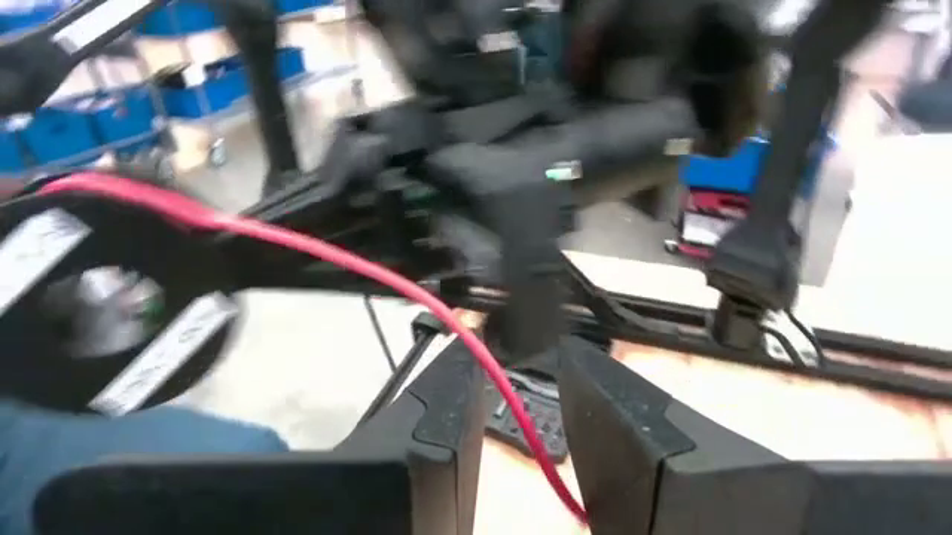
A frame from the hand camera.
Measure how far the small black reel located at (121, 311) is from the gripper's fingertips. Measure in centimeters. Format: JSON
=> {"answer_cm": 10.8}
